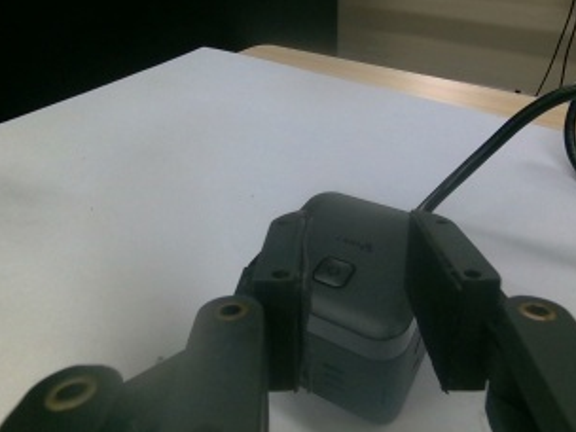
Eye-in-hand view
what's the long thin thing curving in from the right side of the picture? a black cable
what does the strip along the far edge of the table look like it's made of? light wood
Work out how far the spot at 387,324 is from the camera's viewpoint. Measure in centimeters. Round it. 12
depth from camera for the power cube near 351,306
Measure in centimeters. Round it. 13
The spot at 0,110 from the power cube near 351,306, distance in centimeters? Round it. 76
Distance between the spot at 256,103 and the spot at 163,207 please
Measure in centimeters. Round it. 16
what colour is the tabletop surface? white
